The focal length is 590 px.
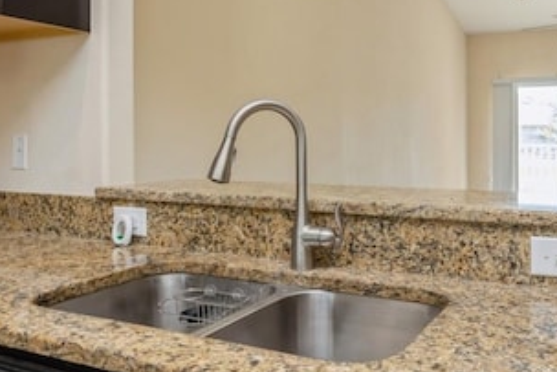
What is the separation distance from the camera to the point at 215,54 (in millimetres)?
2560

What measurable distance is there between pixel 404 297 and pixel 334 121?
8.09ft

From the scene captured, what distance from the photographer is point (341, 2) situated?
3.68m

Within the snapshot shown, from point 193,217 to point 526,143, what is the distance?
695 cm

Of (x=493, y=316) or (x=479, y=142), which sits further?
(x=479, y=142)

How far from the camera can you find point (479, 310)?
103 cm

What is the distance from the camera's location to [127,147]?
1829 millimetres

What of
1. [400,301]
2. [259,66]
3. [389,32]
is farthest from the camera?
[389,32]

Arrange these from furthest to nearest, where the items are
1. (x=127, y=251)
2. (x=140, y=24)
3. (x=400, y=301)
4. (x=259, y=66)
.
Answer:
(x=259, y=66) → (x=140, y=24) → (x=127, y=251) → (x=400, y=301)

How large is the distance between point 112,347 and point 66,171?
1.03 meters

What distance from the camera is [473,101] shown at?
7658 millimetres

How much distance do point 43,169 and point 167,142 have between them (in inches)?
20.4

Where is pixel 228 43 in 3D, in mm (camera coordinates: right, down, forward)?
(-215, -642, 2630)

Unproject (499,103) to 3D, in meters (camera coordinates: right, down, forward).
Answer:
(3.00, -1.12, 7.56)

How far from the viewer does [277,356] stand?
86cm

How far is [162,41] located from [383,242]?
1.36 m

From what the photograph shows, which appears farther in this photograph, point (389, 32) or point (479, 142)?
point (479, 142)

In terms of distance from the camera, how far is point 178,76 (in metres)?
2.38

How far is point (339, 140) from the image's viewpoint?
3.66 metres

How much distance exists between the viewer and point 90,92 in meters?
1.78

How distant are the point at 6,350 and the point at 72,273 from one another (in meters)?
0.31

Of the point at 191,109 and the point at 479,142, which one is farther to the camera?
the point at 479,142

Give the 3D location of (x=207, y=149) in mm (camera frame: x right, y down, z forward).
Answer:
(-286, -161, 2539)
